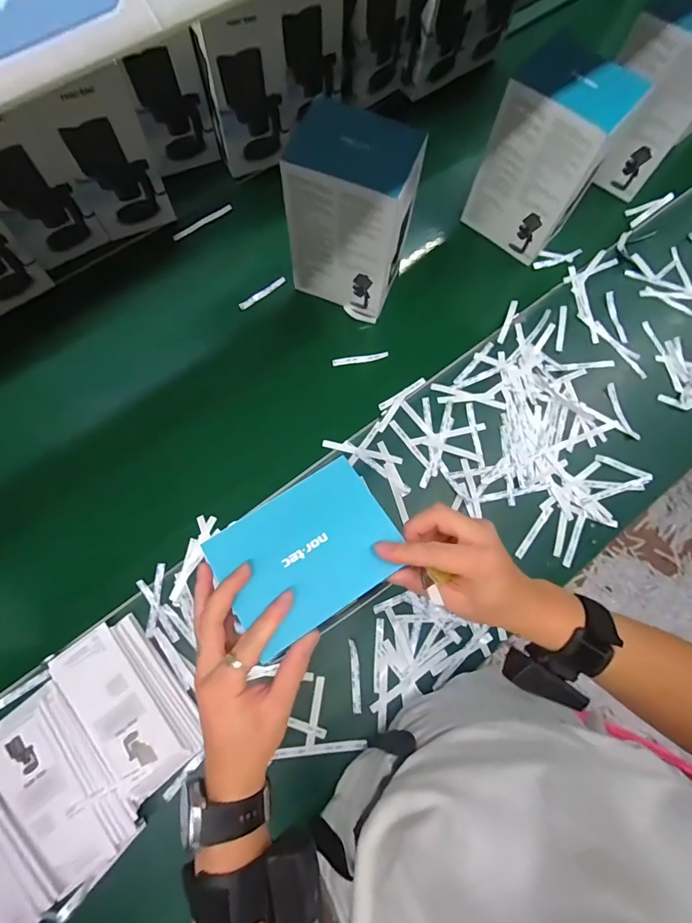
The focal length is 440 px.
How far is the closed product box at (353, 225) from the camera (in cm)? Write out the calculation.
Endpoints: (367, 110), (317, 297)
Physical span ≈ 27.8 cm
Apparent span = √((367 − 317)² + (297 − 110)²) = 194 px
Depth = focal length × physical span ÷ apparent span = 440 × 27.8 ÷ 194 = 63.1 cm
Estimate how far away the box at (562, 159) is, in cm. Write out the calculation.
Endpoints: (599, 56), (483, 236)
Physical span ≈ 32.2 cm
Apparent span = √((599 − 483)² + (236 − 56)²) = 214 px
Depth = focal length × physical span ÷ apparent span = 440 × 32.2 ÷ 214 = 66.2 cm
